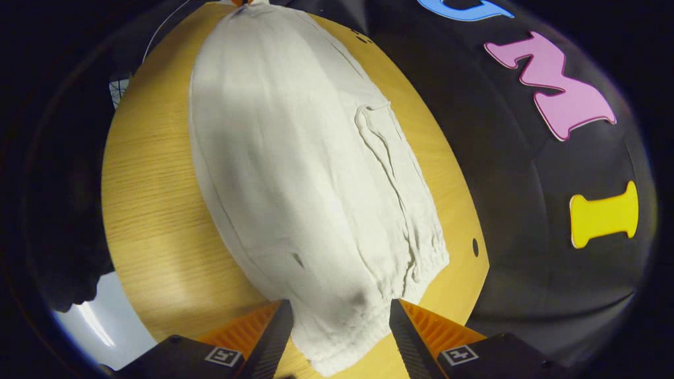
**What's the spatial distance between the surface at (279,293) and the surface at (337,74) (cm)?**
~34.7 centimeters

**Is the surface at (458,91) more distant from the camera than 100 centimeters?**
No

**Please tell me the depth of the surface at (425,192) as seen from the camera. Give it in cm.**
~31.8 centimeters

